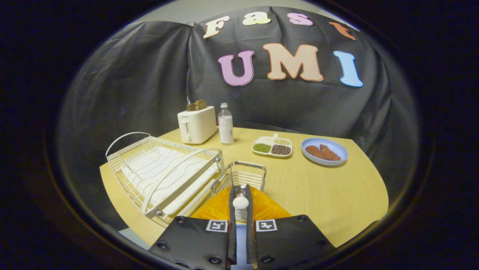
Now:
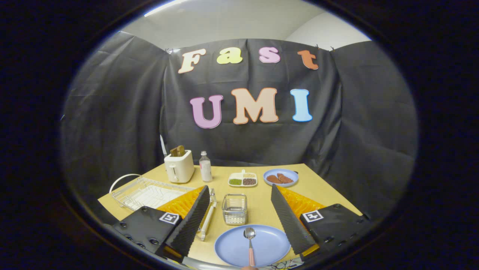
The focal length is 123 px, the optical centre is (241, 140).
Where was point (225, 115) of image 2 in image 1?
[258, 70]
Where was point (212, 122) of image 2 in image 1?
[243, 78]
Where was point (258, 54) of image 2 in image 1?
[287, 18]
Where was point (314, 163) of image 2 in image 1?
[362, 142]
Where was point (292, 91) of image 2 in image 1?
[335, 52]
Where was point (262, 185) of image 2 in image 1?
[298, 158]
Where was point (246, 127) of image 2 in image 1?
[283, 85]
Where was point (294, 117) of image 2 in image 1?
[342, 79]
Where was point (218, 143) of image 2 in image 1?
[250, 102]
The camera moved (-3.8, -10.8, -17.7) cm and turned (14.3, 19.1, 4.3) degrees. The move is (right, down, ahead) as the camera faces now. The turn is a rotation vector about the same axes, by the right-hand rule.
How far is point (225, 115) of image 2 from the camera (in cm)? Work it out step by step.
In image 1: (258, 70)
Lens distortion: too large to triangulate
Depth by eye ≈ 97.5 cm
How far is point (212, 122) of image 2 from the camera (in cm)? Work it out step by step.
In image 1: (243, 78)
Lens distortion: too large to triangulate
Depth by eye ≈ 99.5 cm
